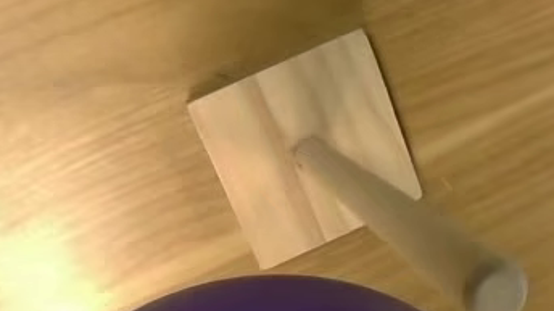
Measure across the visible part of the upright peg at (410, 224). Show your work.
Actual size: about 1.4 cm
Endpoints: (393, 247), (427, 204)
Apparent size = sqrt((427 - 393)^2 + (247 - 204)^2) = 55 px
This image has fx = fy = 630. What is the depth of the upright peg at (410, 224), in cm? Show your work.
Distance = focal length * actual size / apparent size = 630 * 1.4 / 55 = 16.0 cm
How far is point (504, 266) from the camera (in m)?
0.12
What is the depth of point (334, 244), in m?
0.32
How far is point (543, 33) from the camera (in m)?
0.30
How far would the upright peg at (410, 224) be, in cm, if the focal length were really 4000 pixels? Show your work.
Distance = focal length * actual size / apparent size = 4000 * 1.4 / 55 = 101.8 cm
